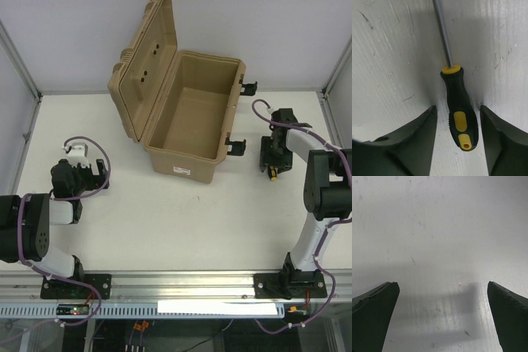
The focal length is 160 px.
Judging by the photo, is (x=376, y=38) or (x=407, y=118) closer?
(x=376, y=38)

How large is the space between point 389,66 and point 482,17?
82 mm

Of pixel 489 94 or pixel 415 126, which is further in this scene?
pixel 489 94

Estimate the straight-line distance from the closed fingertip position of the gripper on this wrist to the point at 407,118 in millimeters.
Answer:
53

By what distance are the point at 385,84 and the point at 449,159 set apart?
0.390 ft

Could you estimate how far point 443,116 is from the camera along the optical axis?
0.11 metres

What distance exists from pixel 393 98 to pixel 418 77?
3.3 cm

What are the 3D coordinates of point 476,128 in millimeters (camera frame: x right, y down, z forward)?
(21, 23, 88)

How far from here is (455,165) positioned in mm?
200

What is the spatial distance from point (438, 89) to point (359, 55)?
68 millimetres

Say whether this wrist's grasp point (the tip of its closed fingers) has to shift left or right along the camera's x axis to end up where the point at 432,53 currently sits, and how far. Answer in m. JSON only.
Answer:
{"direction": "left", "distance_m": 0.024}

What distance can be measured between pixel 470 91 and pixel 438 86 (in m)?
0.03

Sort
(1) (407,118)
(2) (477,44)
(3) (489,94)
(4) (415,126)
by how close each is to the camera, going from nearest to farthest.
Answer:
(4) (415,126) < (2) (477,44) < (3) (489,94) < (1) (407,118)

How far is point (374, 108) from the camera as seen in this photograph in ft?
0.53

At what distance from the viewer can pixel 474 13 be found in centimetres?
10.7

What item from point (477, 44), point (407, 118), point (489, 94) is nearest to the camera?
point (477, 44)

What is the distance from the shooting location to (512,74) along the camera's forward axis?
0.419 ft

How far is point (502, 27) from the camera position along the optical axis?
0.11 m

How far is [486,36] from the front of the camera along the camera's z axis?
11.4cm

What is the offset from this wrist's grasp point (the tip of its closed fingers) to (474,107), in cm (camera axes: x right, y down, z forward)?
(1.5, -0.1, 0.0)

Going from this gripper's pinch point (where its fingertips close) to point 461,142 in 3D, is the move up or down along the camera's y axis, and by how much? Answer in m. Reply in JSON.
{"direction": "down", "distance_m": 0.028}

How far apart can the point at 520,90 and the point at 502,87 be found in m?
0.02

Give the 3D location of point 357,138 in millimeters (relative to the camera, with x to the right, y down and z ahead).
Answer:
(-89, 55, 186)

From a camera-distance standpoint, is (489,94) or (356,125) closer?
(489,94)

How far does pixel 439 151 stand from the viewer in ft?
0.25

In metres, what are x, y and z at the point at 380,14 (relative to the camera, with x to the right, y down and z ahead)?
(-0.041, -0.051, 0.115)

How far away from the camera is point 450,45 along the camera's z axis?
0.12 meters
